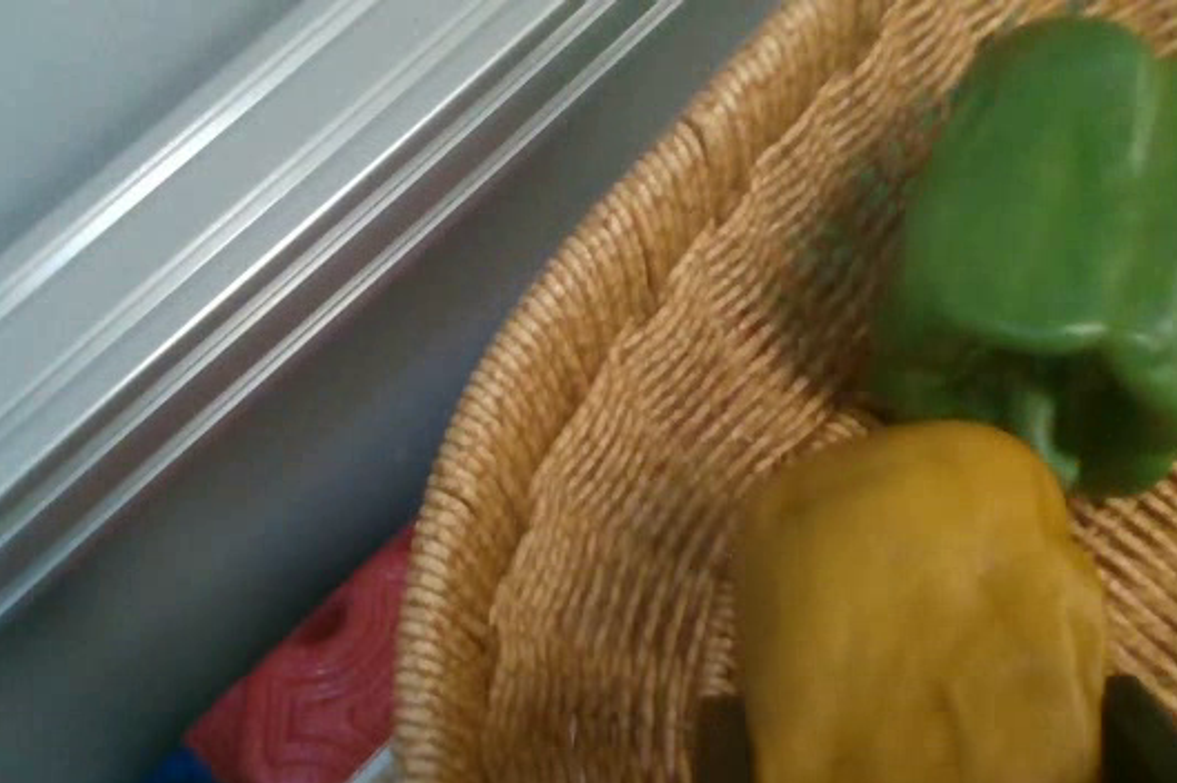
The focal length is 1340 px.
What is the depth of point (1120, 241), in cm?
24.0
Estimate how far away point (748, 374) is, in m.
0.284
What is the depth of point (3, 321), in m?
0.329
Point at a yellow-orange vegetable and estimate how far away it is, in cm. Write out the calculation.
Pixel: (931, 690)
Endpoints: (746, 712), (1105, 686)
Size in pixels = sqrt((1105 - 746)**2 + (712 - 686)**2) = 360 px
Real size ~ 4.6 cm
Distance from the camera = focal length * real size / size in pixels = 1340 * 4.6 / 360 = 17.1 cm
